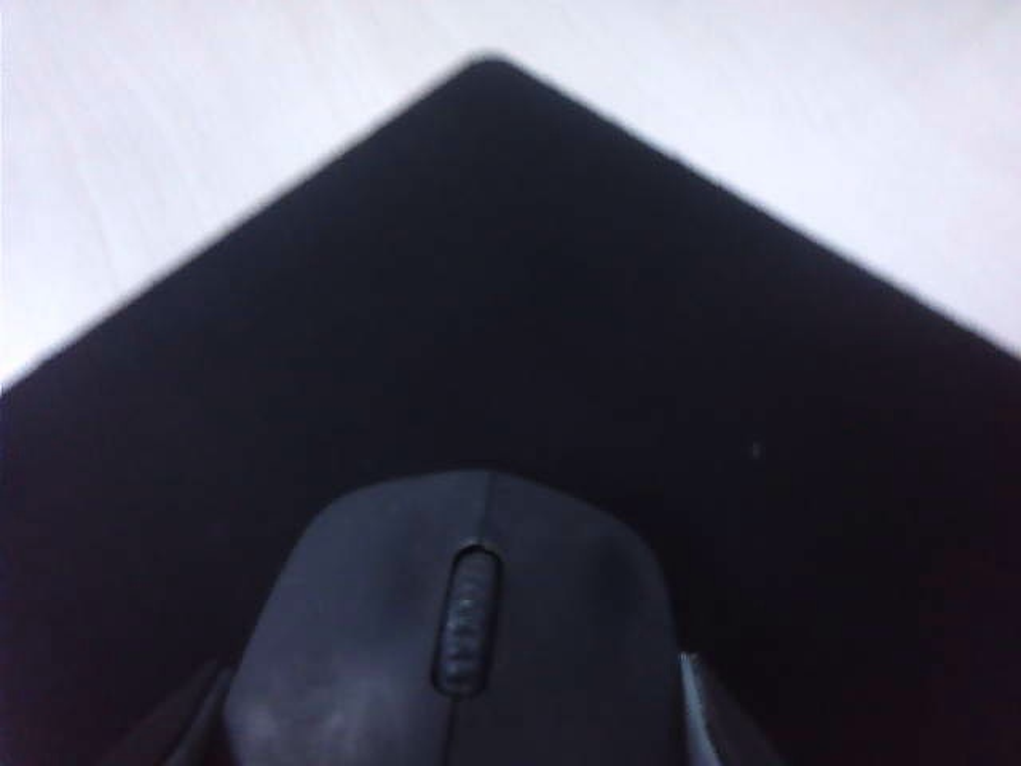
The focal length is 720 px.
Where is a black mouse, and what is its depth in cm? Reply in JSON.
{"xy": [465, 640], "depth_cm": 8.7}
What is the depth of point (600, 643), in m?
0.093
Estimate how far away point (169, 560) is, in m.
0.136
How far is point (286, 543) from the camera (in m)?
0.135
